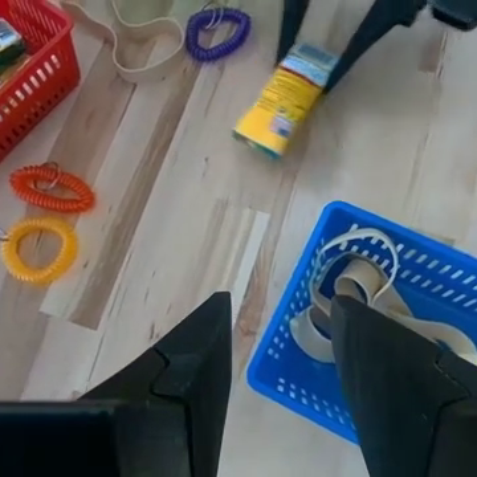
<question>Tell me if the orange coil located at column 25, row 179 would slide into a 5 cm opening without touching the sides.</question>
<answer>yep</answer>
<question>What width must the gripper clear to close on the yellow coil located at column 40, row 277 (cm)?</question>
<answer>5.2 cm</answer>
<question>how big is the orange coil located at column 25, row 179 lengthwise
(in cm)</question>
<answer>6.4 cm</answer>
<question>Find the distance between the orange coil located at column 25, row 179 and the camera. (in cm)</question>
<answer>31.6 cm</answer>
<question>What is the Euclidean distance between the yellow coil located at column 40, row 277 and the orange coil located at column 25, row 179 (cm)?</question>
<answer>7.6 cm</answer>
